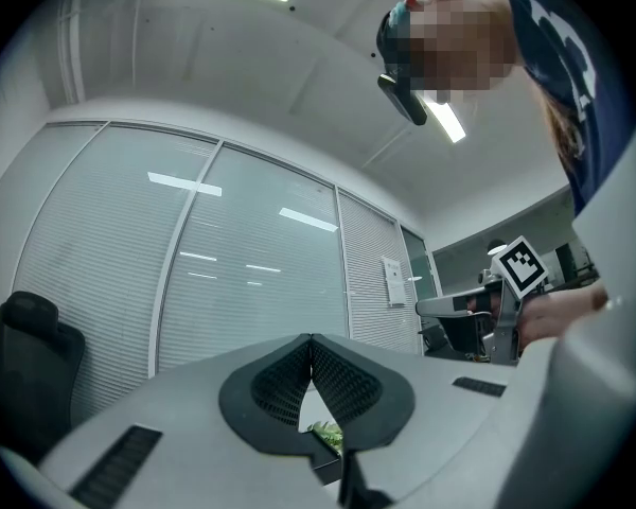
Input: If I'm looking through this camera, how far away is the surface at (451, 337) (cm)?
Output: roughly 19 centimeters
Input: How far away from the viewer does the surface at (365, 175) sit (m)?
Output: roughly 2.08 meters
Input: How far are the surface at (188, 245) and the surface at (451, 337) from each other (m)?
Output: roughly 0.99 meters
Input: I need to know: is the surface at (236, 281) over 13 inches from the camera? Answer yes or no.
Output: yes
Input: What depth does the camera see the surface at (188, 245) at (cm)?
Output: roughly 66 centimeters
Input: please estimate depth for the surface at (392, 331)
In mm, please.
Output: roughly 1268 millimeters
